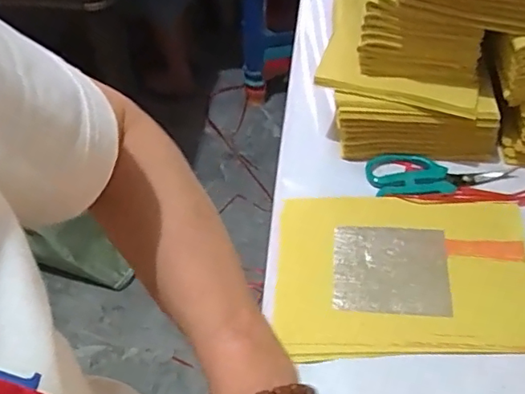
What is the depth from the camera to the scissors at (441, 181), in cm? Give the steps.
Edges: (365, 174), (510, 174)
Actual span parallel to the image plane ≈ 14.9 cm
Span in the image = 510 - 365 = 145 px
Focal length ≈ 540 px
Distance from the camera = focal length * actual span / span in the image = 540 * 14.9 / 145 = 55.5 cm
